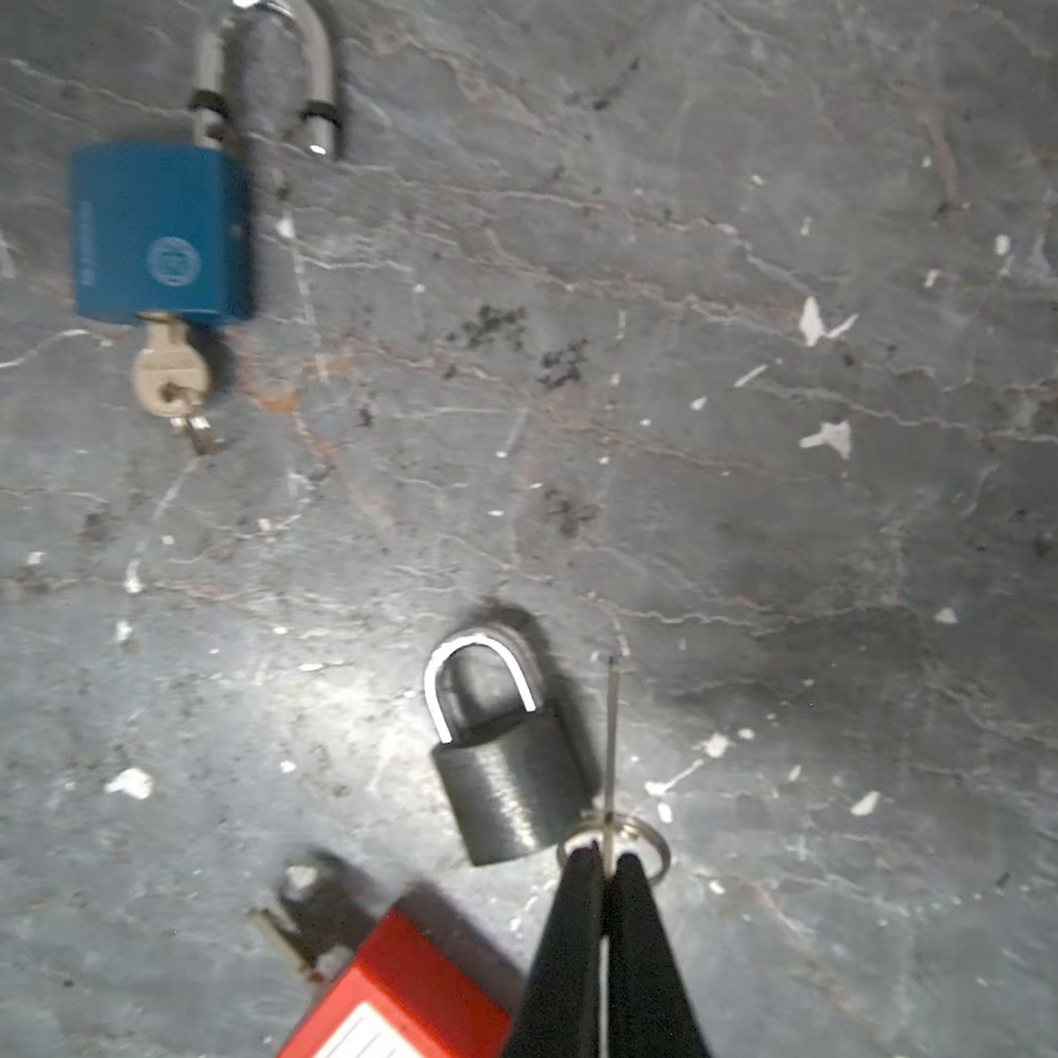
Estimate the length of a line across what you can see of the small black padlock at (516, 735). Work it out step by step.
Actual size ≈ 3.1 cm
Opposite edges: (436, 765), (560, 719)
Size in pixels = √((560 - 436)² + (765 - 719)²) = 132 px
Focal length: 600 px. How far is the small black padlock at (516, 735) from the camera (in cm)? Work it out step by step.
Depth = focal length · actual size / size in pixels = 600 · 3.1 / 132 = 14.1 cm
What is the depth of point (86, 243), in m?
0.137
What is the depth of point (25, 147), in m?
0.152
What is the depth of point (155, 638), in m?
0.158
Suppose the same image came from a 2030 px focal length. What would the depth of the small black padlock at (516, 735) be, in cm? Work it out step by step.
Depth = focal length · actual size / size in pixels = 2030 · 3.1 / 132 = 47.7 cm
